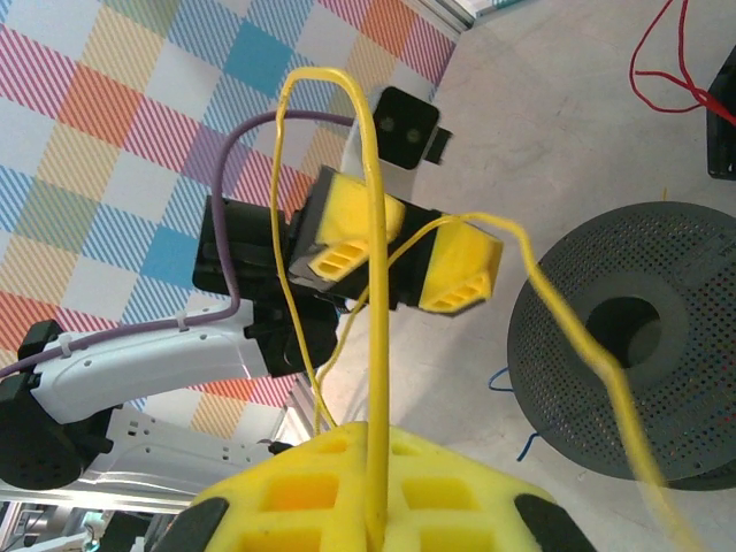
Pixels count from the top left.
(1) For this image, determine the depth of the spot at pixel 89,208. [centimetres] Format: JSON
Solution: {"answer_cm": 67.9}
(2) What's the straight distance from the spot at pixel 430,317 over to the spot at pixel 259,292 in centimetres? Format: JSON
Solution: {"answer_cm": 32.0}
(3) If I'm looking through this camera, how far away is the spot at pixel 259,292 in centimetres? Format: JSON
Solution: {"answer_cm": 34.6}
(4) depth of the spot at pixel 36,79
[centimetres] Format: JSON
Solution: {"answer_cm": 61.6}
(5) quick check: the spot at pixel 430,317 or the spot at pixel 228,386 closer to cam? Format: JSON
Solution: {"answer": "spot at pixel 430,317"}
